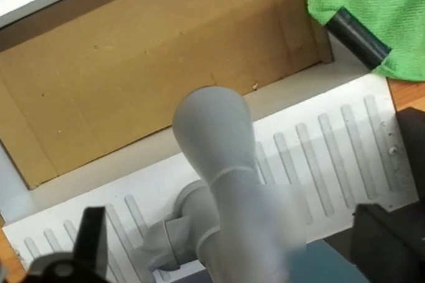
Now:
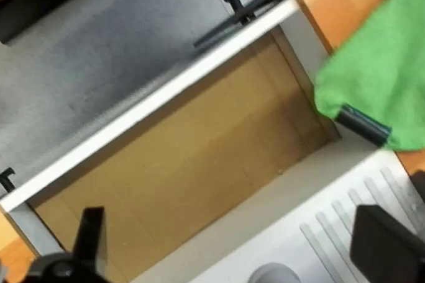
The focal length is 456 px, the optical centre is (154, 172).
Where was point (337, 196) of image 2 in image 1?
[304, 118]
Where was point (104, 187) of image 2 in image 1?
[45, 60]
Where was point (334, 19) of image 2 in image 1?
out of view
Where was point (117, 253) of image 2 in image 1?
[50, 138]
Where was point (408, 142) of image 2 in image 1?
[406, 70]
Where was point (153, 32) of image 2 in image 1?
out of view
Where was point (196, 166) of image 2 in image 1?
[158, 60]
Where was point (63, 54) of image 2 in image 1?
out of view
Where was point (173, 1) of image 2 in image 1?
out of view
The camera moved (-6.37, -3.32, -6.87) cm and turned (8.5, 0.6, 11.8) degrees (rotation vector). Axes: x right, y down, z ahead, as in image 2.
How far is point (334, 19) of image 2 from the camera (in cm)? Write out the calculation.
Same point in image 1: out of view, so can't triangulate
Depth by eye ≈ 39.7 cm
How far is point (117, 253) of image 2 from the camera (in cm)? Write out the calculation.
Same point in image 1: (50, 138)
Lens distortion: small
Without the rotation = (50, 138) rotated by (-8.5, -0.6, -11.8) degrees = (47, 228)
Shift in x = 47 − 117 = -70 px
Pixels from centre = 47 − 154 = -107 px
Depth = (focal length × move right − pixels from centre × move ahead) / shift = (456 × (-6.37) − (-107) × (-6.87)) / (-70) = (-2904.72 − 735.09) / (-70) = -3639.81 / (-70) = 52.0 cm
